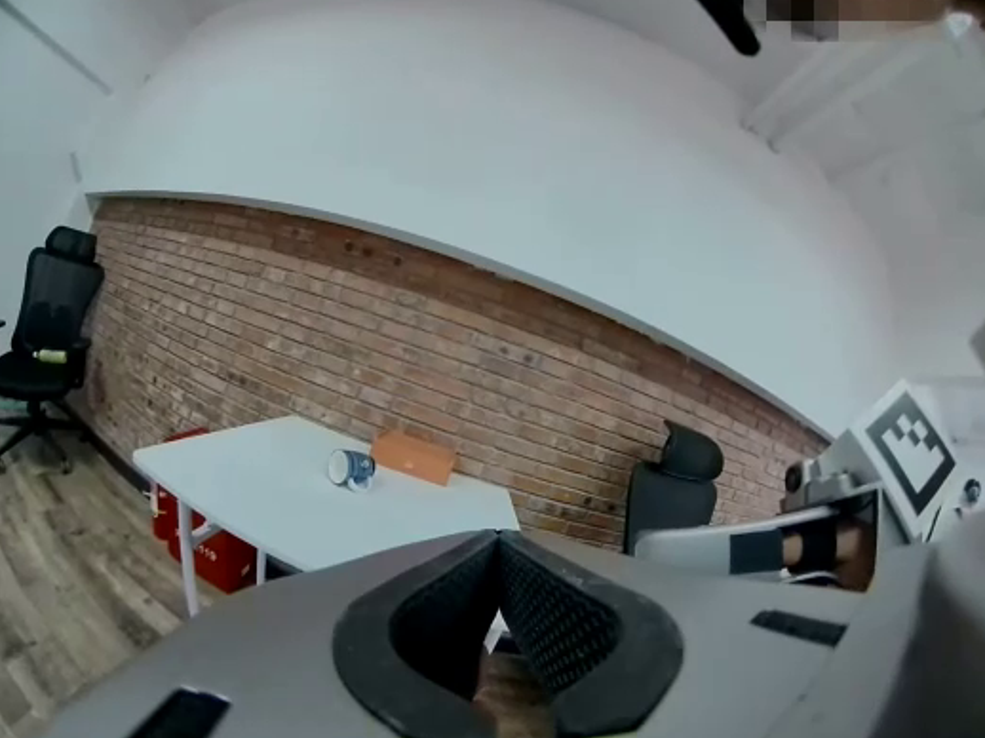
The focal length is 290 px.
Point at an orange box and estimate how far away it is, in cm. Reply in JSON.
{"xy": [402, 453], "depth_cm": 78.1}
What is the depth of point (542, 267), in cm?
78.4
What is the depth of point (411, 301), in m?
0.902
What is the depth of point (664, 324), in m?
0.816
